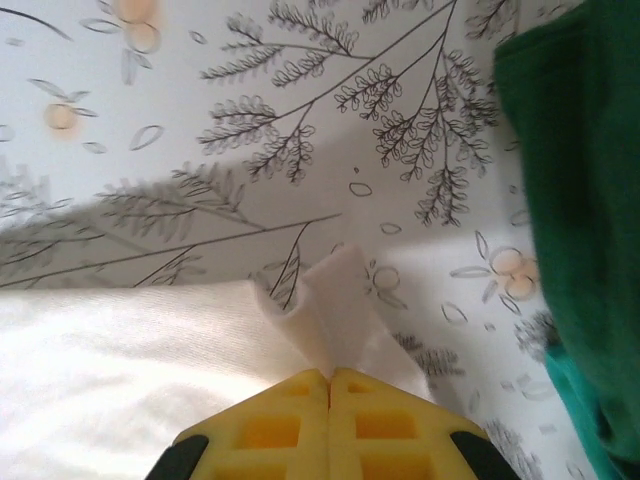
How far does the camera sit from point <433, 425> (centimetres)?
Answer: 6.5 cm
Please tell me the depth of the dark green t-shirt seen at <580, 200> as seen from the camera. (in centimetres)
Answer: 8.8 cm
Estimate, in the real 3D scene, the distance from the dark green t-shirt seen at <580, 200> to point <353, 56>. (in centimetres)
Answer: 7.1 cm
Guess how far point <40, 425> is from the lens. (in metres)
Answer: 0.141 m
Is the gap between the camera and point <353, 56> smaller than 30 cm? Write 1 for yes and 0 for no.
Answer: 1
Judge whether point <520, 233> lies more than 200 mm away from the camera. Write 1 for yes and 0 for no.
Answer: 0
